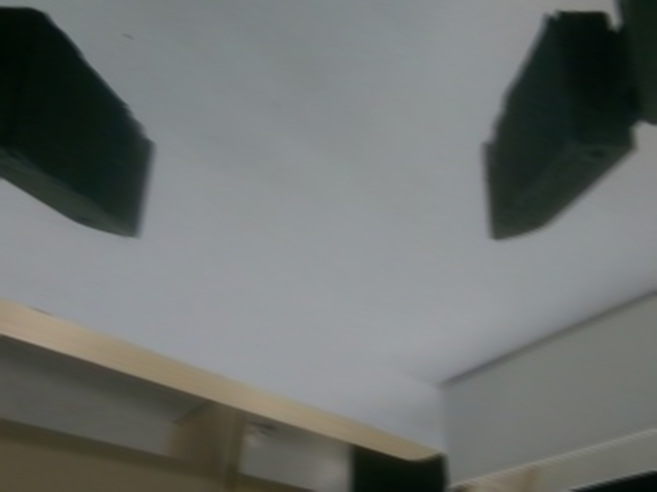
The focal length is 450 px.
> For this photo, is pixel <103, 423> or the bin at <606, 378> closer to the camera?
The bin at <606, 378> is closest.
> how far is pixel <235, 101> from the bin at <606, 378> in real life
That's roughly 31.7 centimetres.
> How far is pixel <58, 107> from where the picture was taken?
Roughly 7.6 centimetres.
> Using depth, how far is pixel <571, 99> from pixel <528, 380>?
Roughly 35.4 centimetres in a straight line.
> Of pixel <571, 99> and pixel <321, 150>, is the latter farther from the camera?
yes
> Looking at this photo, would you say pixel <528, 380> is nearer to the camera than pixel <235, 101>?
no
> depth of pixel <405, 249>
Depth: 29.5 centimetres.
